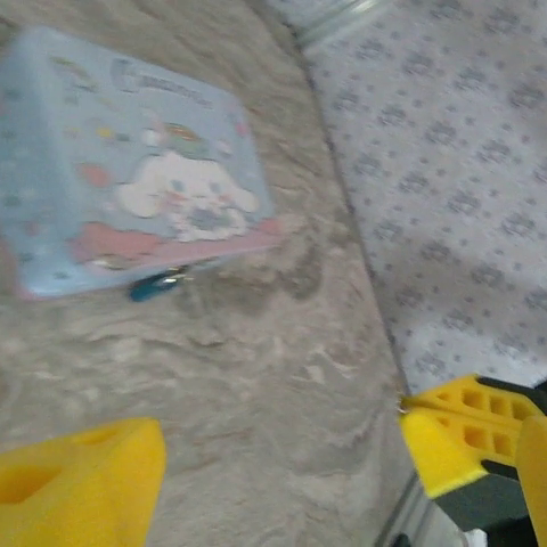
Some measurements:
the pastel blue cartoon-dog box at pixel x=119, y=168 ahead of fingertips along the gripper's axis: 16.9 centimetres
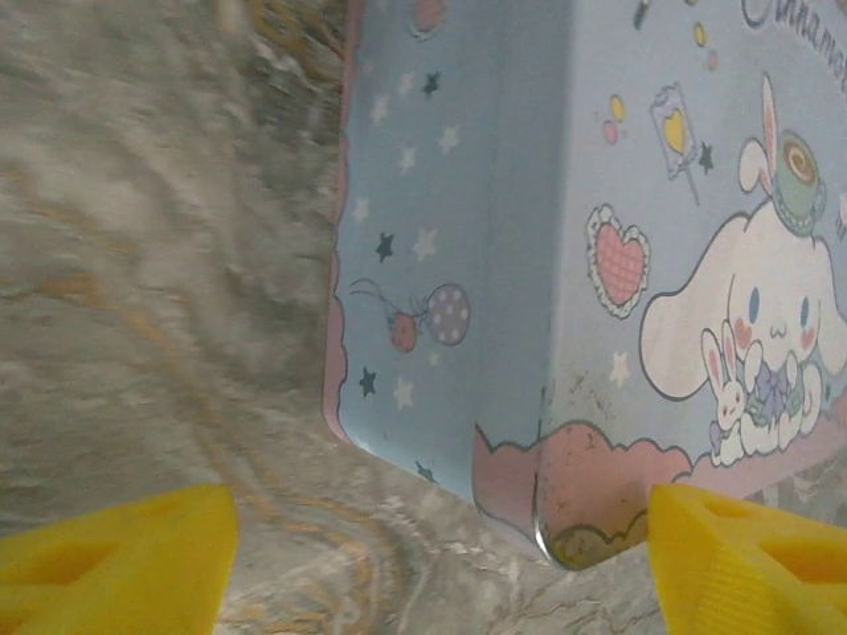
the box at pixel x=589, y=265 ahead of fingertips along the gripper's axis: 0.8 centimetres
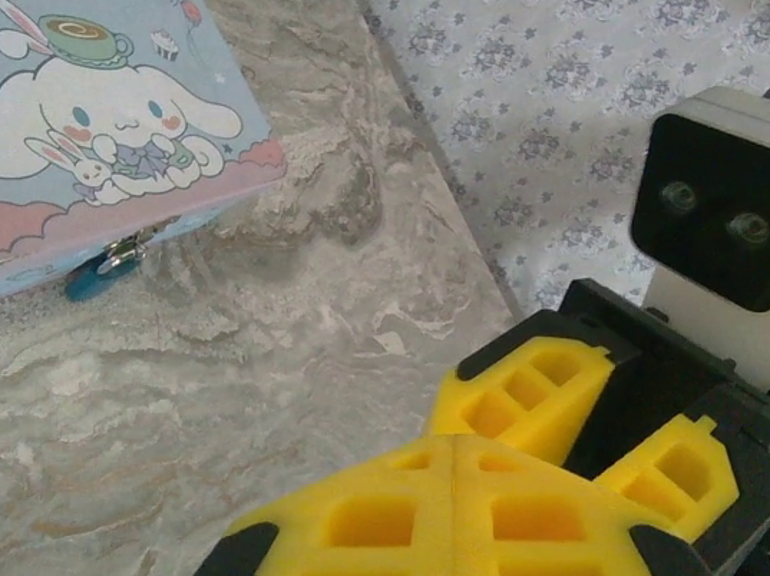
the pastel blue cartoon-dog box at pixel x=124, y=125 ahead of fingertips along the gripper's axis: 15.9 centimetres
